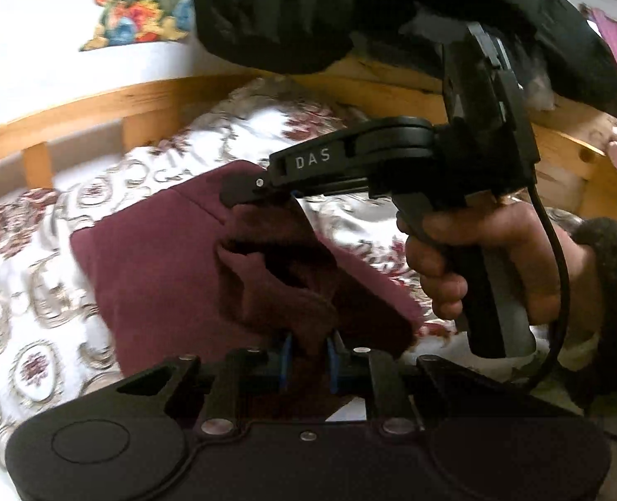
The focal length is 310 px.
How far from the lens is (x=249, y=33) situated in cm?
31.4

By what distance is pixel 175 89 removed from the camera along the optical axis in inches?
18.69

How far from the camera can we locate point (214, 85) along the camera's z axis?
53.3cm

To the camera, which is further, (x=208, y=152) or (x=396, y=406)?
(x=208, y=152)

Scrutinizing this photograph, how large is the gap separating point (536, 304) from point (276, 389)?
15.4 centimetres

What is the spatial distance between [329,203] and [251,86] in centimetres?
28.9

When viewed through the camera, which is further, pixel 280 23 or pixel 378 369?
pixel 280 23

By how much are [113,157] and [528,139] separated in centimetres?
58.1

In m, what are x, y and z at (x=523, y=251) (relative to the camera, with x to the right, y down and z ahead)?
(0.115, 0.000, 0.136)

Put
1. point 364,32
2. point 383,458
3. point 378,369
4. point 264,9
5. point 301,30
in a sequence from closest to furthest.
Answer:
point 383,458 < point 378,369 < point 264,9 < point 301,30 < point 364,32

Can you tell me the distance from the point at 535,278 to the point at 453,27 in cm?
40.0

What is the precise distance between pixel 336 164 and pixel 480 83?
3.09 inches

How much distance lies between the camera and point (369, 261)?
0.35 meters

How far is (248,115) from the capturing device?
46.9 centimetres

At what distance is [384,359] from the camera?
0.305 feet

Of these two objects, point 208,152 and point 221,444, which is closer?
point 221,444

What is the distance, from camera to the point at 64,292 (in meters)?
0.24

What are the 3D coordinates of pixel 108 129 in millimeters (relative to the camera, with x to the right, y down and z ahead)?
(-347, -214, 425)

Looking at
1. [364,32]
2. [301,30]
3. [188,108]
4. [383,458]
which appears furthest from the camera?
[188,108]

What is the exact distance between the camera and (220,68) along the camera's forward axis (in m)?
0.59

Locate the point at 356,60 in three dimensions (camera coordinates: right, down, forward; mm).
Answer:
(87, -347, 481)

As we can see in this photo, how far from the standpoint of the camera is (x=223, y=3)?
0.944ft

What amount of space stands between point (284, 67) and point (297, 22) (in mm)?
82
